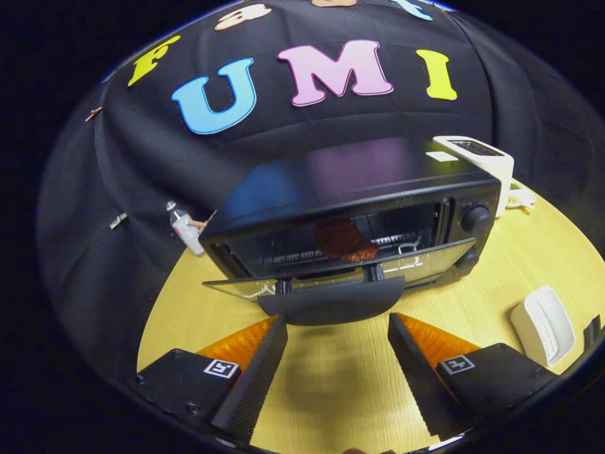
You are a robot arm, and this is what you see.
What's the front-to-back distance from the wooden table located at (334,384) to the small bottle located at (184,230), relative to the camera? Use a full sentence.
The difference in camera distance, the small bottle located at (184,230) minus the wooden table located at (334,384), is 0.292 m.

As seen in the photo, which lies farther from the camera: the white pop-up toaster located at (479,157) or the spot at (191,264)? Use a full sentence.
Of the white pop-up toaster located at (479,157) and the spot at (191,264), the more distant from the viewpoint is the spot at (191,264).

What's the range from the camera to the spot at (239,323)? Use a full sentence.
Seen from the camera, the spot at (239,323) lies at a depth of 0.308 m.

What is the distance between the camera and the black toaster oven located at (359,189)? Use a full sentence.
From the lens, the black toaster oven located at (359,189) is about 0.184 m away.

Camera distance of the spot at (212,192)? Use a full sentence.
The spot at (212,192) lies at roughly 0.724 m from the camera.

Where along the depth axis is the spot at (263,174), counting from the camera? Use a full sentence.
In this image, the depth of the spot at (263,174) is roughly 0.309 m.

